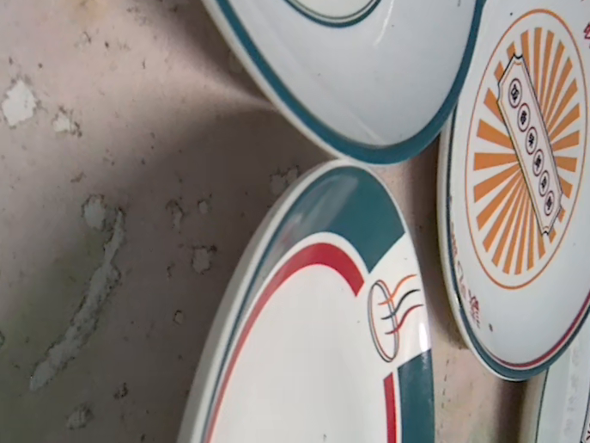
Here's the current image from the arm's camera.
Q: Distance from point (x=176, y=110) to point (x=581, y=249)?
A. 28 cm
B. 15 cm
A: A. 28 cm
Q: Distance from point (x=184, y=213) to point (x=97, y=146)?
A. 29 cm
B. 3 cm
C. 6 cm
D. 13 cm
A: B. 3 cm
Q: Distance from point (x=533, y=292) to point (x=446, y=76)?
A. 29 cm
B. 15 cm
A: B. 15 cm
Q: Camera distance of point (x=176, y=110)?
A. 22 cm
B. 36 cm
C. 14 cm
D. 58 cm
A: C. 14 cm
Q: Point (x=184, y=213) is it farther from camera than point (x=533, y=292)?
A. Yes
B. No
A: B. No
